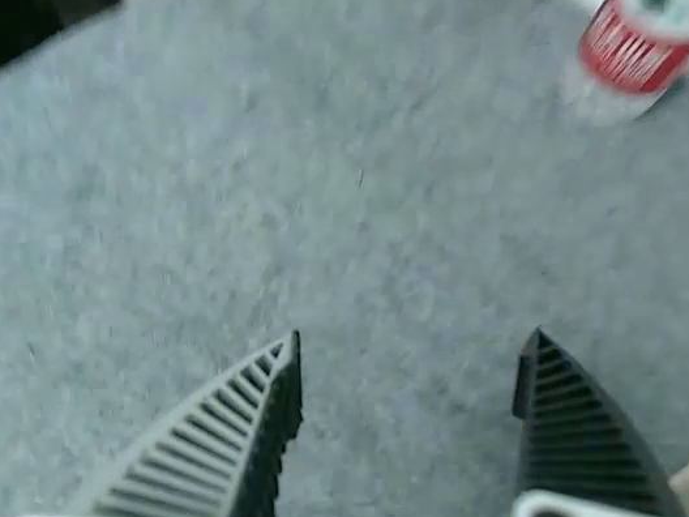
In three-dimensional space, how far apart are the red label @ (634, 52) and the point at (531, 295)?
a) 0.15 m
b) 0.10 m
a)
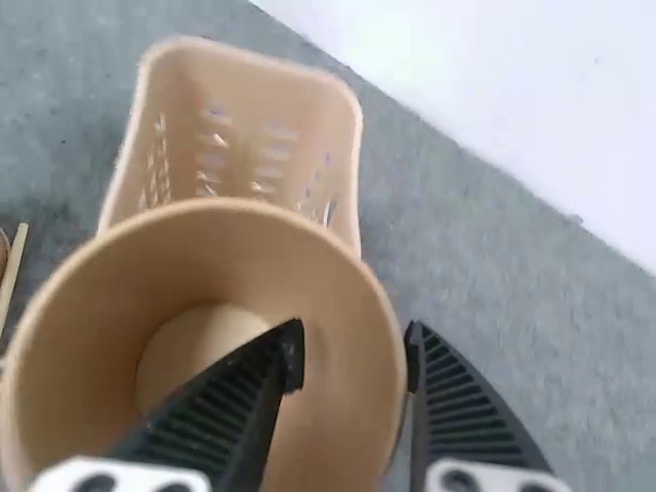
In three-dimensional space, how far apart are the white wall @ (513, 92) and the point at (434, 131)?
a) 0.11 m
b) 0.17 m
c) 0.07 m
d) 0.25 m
c)
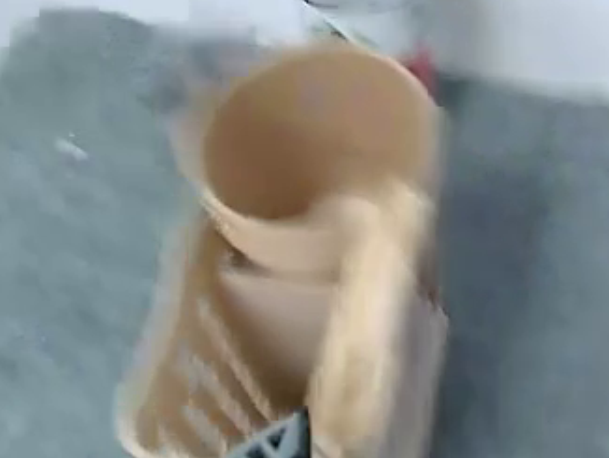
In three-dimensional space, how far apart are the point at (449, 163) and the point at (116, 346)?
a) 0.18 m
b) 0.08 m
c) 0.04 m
a)
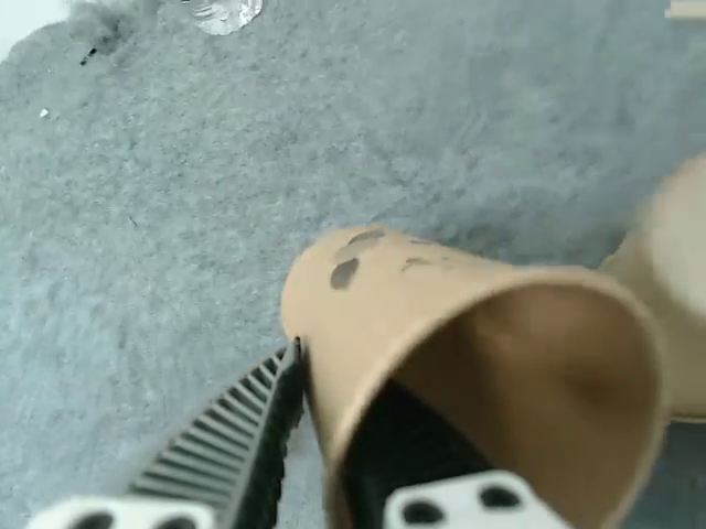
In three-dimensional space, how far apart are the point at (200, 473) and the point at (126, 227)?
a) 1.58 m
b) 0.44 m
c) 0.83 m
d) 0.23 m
d)
